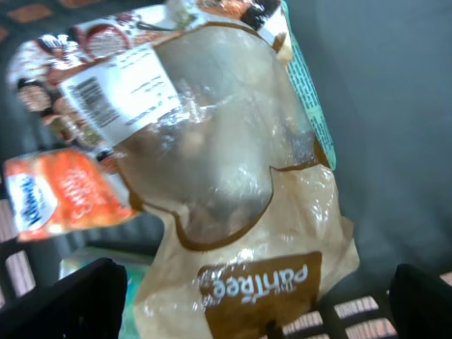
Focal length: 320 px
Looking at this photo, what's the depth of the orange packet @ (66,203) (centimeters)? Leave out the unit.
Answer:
19.0
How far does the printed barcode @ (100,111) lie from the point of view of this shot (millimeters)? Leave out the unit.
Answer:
155
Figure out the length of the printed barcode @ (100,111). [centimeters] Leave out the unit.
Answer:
2.3
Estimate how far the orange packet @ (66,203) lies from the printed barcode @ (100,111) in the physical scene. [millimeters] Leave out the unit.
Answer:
72
